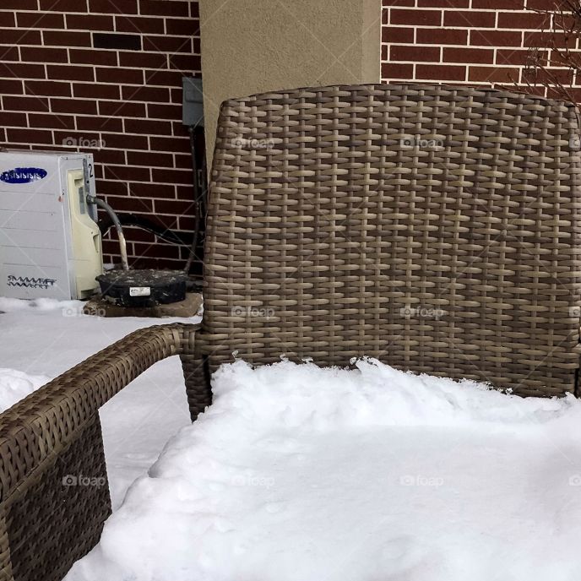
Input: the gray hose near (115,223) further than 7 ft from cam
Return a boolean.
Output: True
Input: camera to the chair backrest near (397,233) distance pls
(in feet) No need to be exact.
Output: Looks like 5 ft.
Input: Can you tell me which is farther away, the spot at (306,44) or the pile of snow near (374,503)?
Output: The farther one is the spot at (306,44).
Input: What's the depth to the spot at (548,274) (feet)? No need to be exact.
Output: 5 ft or so.
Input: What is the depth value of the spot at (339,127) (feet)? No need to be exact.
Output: Estimated at 5 ft.
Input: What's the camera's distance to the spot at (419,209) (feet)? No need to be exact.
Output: Its depth is about 5 ft.
